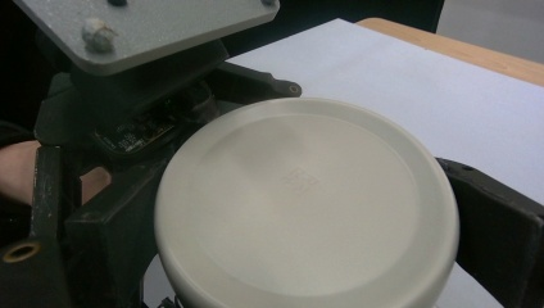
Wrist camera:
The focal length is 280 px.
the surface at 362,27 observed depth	51.8 cm
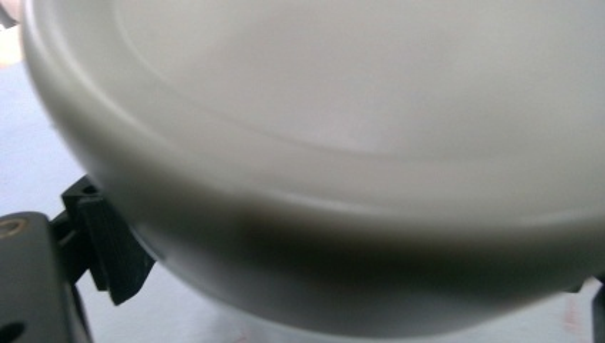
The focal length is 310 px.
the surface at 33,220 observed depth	6.8 cm
